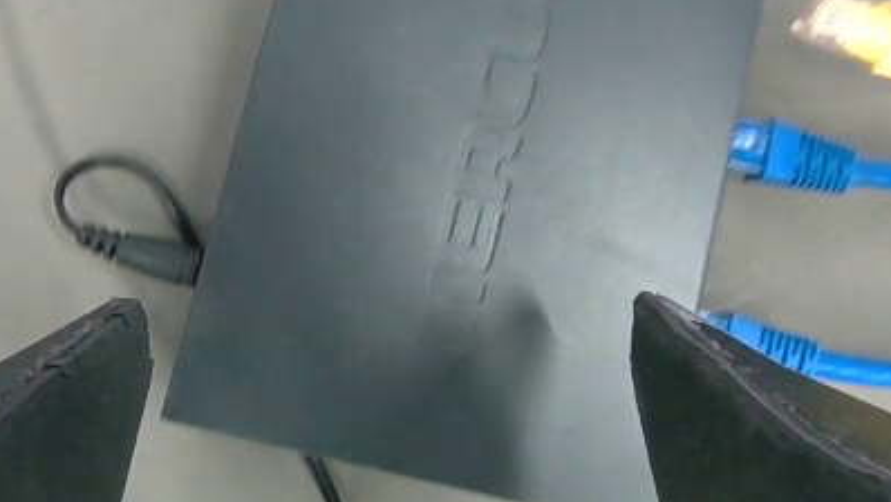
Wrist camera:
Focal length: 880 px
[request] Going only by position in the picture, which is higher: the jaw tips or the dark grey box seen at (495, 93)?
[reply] the dark grey box seen at (495, 93)
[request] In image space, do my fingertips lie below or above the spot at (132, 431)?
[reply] above
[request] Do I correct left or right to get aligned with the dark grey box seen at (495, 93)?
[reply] right
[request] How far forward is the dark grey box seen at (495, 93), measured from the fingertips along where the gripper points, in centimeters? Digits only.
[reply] 5.1
